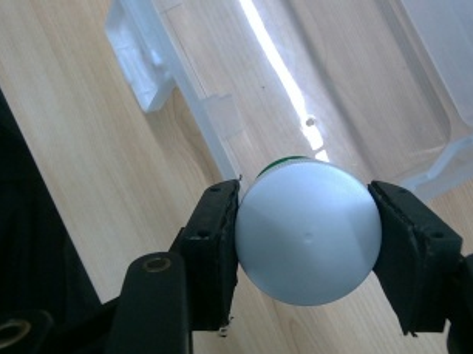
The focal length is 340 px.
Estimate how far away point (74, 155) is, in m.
0.278
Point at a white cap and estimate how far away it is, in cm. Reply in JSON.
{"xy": [306, 232], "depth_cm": 8.6}
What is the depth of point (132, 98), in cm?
28.1
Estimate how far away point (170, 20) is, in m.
0.284
